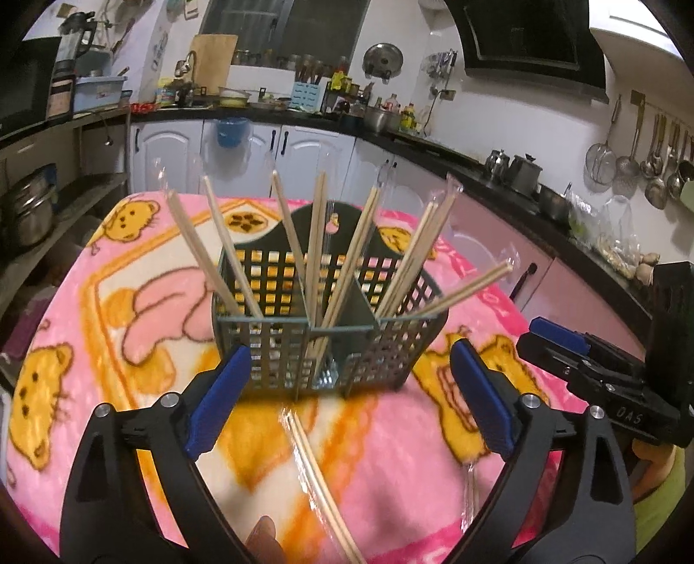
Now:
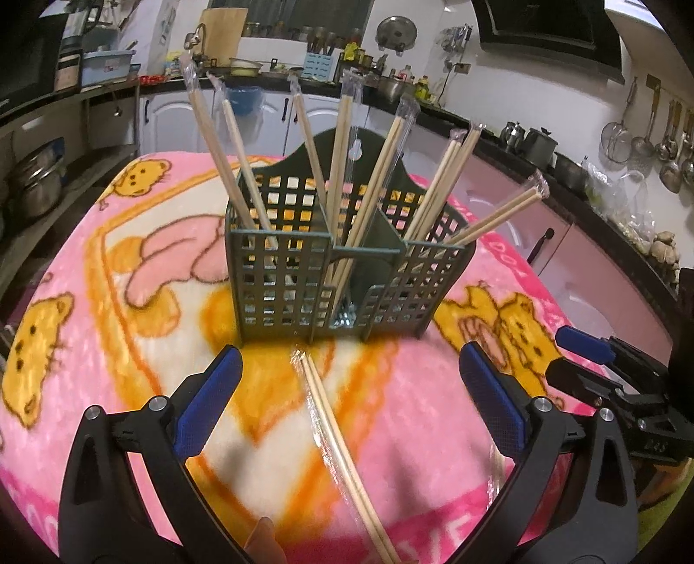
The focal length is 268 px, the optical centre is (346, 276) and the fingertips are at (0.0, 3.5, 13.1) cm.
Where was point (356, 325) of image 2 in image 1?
[337, 384]
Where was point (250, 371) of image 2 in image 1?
[242, 427]
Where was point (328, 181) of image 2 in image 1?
[307, 254]
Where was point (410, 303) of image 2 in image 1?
[386, 364]
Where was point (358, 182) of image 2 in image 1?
[337, 253]
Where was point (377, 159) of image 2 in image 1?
[353, 232]
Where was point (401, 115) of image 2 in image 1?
[378, 184]
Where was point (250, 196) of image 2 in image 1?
[234, 277]
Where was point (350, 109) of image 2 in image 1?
[326, 184]
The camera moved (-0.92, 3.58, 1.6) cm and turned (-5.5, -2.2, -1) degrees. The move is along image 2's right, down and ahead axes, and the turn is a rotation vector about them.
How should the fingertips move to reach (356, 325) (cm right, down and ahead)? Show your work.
Same point in image 1: (337, 384)
Lens distortion: too large to triangulate
Depth by eye ≈ 22.4 cm
Right of the camera = (x − centre x) × depth ÷ focal length = (356 − 346) × 22.4 ÷ 268 = 0.8 cm
Down from the camera = (y − centre y) × depth ÷ focal length = (325 − 276) × 22.4 ÷ 268 = 4.1 cm
From the fingertips = (right, down, depth) − fingertips = (0.8, 4.1, 22.4) − (0.0, 3.5, 13.1) = (0.8, 0.6, 9.3) cm
Would closing now pinch that exact spot? no
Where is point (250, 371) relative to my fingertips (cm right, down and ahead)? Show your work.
Same point in image 1: (242, 427)
Lens distortion: too large to triangulate
Depth by eye ≈ 18.7 cm
Right of the camera ≈ -7.4 cm
Down from the camera ≈ 7.3 cm
From the fingertips = (right, down, depth) − fingertips = (-7.4, 7.3, 18.7) − (0.0, 3.5, 13.1) = (-7.4, 3.8, 5.6) cm
Would closing now pinch that exact spot? no
